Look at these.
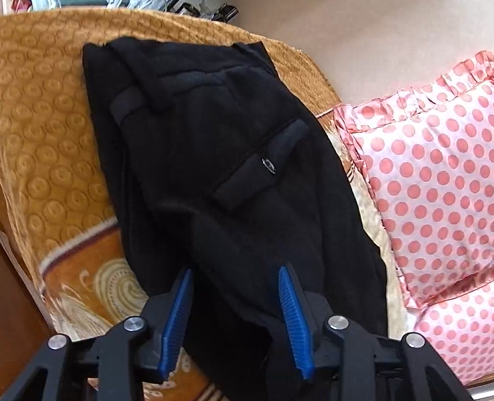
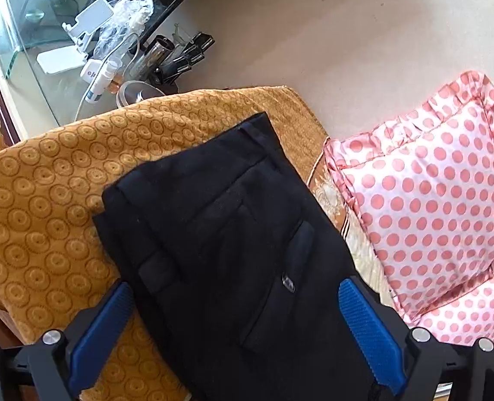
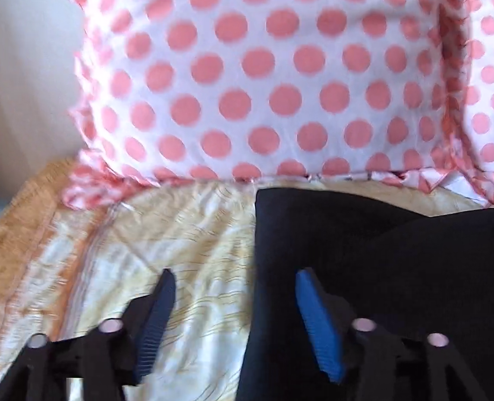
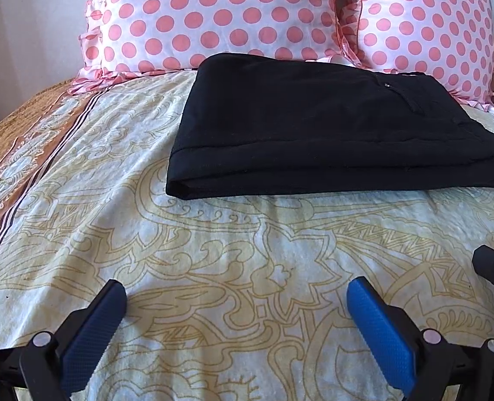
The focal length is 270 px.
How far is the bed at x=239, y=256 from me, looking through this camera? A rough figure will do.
From the viewpoint of this photo, the bed at x=239, y=256 is 13 cm away.

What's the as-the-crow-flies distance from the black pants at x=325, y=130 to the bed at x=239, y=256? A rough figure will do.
The black pants at x=325, y=130 and the bed at x=239, y=256 sit about 12 cm from each other.

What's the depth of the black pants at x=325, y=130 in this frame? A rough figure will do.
The estimated depth of the black pants at x=325, y=130 from the camera is 19 cm.

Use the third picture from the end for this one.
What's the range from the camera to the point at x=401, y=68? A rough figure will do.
Looking through the camera, the point at x=401, y=68 is about 46 cm away.

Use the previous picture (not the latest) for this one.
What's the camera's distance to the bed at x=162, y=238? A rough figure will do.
The camera is separated from the bed at x=162, y=238 by 23 cm.

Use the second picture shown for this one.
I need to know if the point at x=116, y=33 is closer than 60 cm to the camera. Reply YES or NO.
YES

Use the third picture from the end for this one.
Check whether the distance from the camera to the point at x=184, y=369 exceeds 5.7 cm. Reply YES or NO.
YES

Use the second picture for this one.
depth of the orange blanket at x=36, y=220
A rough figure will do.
The camera's distance to the orange blanket at x=36, y=220 comes out to 9 cm.

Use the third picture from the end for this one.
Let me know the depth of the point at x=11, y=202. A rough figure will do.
The distance between the lens and the point at x=11, y=202 is 8 cm.

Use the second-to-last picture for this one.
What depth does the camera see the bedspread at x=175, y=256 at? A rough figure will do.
The depth of the bedspread at x=175, y=256 is 21 cm.

